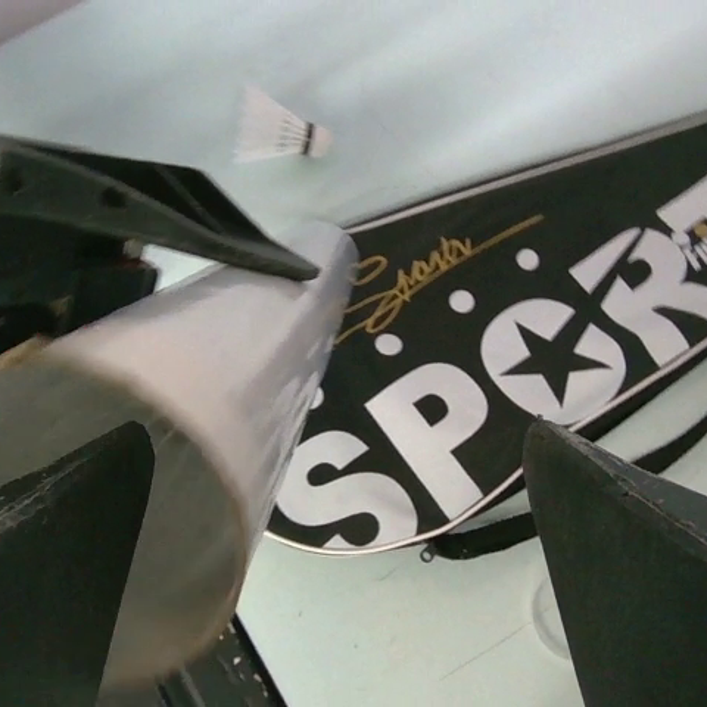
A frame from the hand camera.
[request] What direction, left or right, puts the gripper in line with the white shuttlecock at (277, 136)?
[reply] Relative to the end effector, the white shuttlecock at (277, 136) falls on the left.
[request] how far in front of the tool tip is the white shuttlecock at (277, 136), along the approach
[reply] To be level with the white shuttlecock at (277, 136), the gripper must still advance 385 millimeters.
